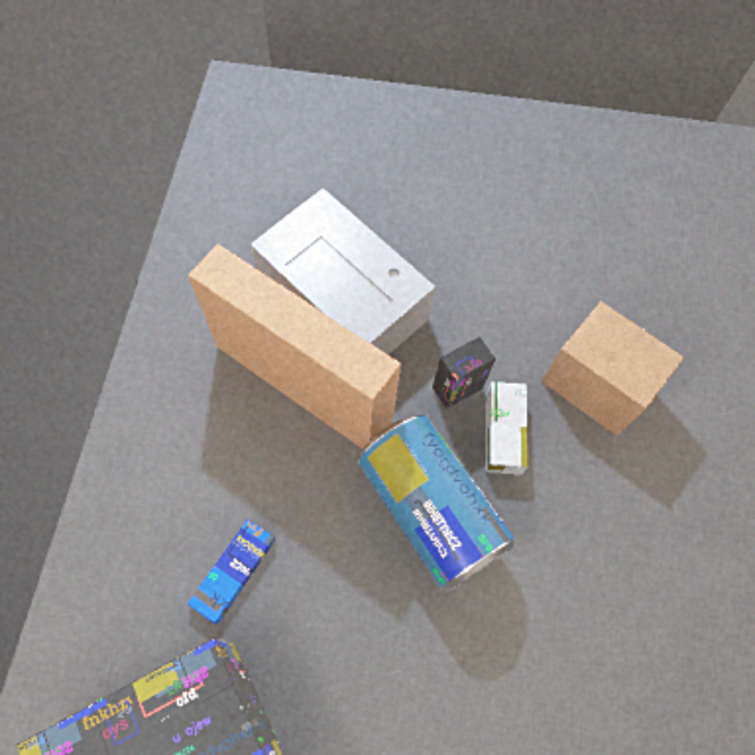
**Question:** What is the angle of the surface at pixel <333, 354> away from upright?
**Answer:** approx. 90°

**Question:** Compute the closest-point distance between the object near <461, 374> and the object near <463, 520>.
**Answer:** approx. 29 mm

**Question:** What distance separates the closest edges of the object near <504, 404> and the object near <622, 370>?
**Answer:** approx. 23 mm

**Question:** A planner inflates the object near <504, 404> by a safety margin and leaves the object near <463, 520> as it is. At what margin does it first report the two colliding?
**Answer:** approx. 24 mm

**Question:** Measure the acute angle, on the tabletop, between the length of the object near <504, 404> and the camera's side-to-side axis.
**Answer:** approx. 86°

